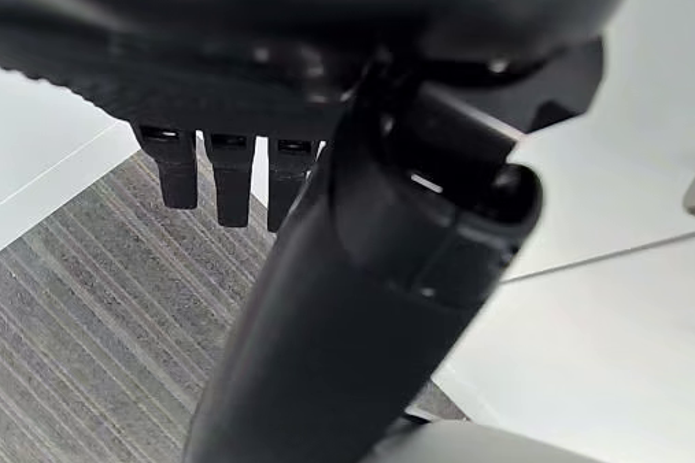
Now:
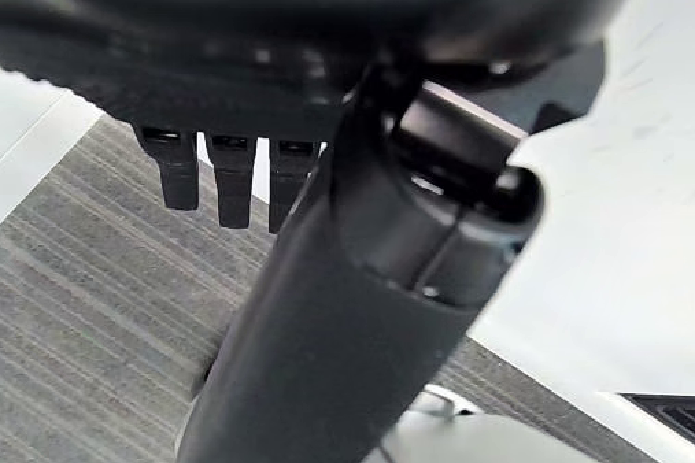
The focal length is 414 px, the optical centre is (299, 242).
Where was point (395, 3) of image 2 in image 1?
on the gripper
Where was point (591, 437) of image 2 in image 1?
out of view
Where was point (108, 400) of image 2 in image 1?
[111, 439]
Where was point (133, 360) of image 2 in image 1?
[145, 401]
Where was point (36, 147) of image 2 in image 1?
[91, 154]
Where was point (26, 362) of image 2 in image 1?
[34, 380]
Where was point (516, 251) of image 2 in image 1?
on the gripper
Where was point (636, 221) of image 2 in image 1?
out of view
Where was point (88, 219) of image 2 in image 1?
[128, 237]
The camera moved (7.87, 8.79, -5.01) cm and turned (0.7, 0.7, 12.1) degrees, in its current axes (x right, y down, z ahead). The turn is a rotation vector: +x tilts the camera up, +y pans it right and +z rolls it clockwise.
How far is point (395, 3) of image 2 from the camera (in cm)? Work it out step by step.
Same point in image 1: it moves with the camera, so can't triangulate
Estimated depth: about 4.6 cm
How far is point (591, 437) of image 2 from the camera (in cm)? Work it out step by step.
Same point in image 1: out of view, so can't triangulate
Estimated depth: about 63.3 cm
